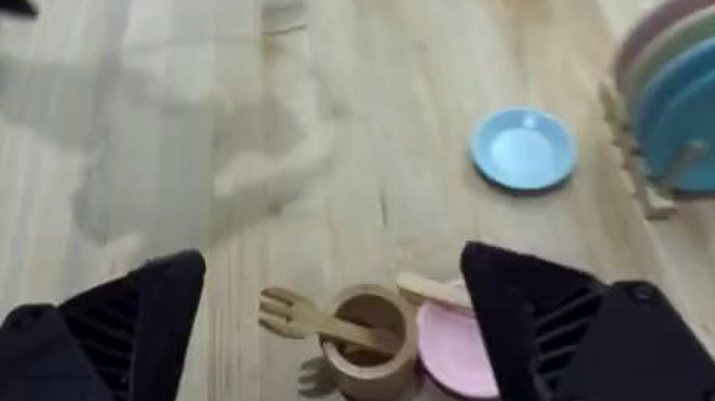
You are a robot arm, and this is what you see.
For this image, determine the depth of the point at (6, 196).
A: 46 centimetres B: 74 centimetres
A
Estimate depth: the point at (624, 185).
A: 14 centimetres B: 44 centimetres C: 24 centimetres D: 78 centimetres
B
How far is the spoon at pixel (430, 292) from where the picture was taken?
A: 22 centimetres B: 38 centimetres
B
